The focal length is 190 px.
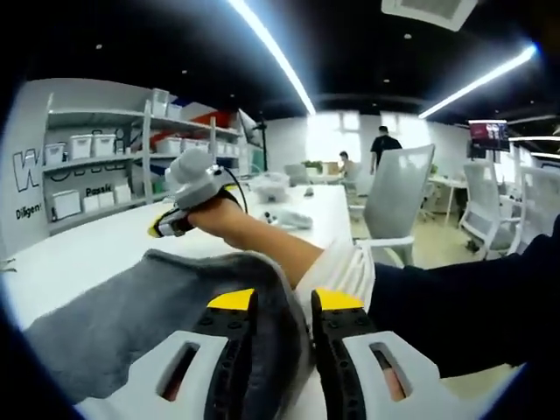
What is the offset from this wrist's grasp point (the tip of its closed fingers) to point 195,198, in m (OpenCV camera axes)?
(-0.116, -0.067, 0.107)

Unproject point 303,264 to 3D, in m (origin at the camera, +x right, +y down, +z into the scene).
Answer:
(0.021, 0.058, 0.192)

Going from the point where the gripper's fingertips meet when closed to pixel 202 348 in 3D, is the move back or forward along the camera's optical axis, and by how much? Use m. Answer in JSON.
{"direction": "back", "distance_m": 0.073}

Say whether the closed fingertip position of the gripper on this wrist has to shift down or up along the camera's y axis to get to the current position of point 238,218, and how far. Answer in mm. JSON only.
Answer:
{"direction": "up", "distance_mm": 39}

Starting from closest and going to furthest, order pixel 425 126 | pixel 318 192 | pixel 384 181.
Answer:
pixel 384 181 < pixel 318 192 < pixel 425 126

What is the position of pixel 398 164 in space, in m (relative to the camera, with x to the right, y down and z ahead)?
(0.507, -0.199, 0.691)

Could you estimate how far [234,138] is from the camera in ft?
14.186

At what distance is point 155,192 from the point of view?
2341 mm

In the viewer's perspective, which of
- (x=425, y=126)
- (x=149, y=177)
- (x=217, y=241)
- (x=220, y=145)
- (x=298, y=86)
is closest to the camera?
(x=217, y=241)

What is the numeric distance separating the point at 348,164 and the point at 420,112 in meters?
3.509

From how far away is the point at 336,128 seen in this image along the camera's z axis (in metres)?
4.817

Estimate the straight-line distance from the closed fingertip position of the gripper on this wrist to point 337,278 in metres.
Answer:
0.070

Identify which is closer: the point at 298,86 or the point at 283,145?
the point at 298,86

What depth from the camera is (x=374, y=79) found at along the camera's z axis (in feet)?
9.083

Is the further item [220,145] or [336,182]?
[220,145]

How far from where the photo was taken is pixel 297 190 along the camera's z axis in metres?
1.183

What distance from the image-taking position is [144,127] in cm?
169.0

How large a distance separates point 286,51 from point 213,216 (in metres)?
3.129

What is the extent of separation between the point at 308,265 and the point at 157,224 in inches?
9.85

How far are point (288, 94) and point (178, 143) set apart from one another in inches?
110.28

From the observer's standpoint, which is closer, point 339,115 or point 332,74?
point 332,74

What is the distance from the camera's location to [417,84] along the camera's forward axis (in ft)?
8.116

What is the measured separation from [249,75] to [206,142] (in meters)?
1.499

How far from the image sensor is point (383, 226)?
0.703m

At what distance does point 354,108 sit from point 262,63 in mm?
3218

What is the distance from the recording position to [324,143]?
4.959 m

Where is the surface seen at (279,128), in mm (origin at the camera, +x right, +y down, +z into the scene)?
(-121, -2431, 5156)
